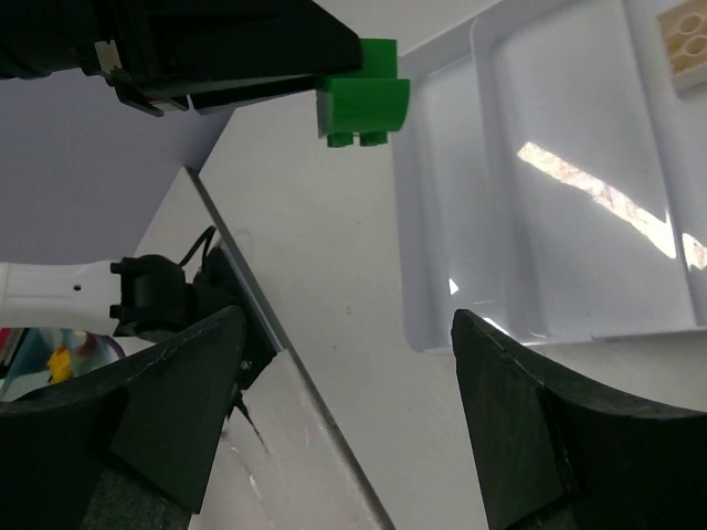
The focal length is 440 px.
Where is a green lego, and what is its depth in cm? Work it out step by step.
Location: (365, 102)
Edges: (363, 40), (363, 146)
Span in the image = 146 - 40 = 106 px
Physical span ≈ 4.3 cm
Depth = focal length × physical span / span in the image = 440 × 4.3 / 106 = 17.8 cm
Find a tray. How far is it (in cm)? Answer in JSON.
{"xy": [550, 149], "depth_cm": 32.9}
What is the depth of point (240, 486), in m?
0.507
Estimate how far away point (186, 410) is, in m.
0.102
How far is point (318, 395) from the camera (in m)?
0.452
